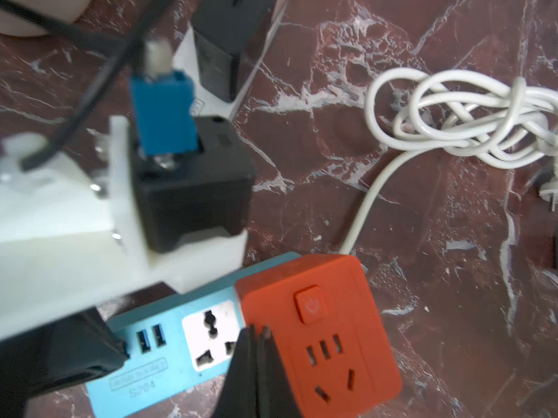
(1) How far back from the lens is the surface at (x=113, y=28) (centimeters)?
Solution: 16.5 cm
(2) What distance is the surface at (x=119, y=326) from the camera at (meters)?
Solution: 0.138 m
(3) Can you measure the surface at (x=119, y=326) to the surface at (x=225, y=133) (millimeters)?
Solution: 141 mm
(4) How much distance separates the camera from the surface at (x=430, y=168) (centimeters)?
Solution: 24.4 cm
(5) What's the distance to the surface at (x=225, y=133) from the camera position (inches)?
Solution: 2.7 in
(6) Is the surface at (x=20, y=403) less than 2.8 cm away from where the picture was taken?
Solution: no
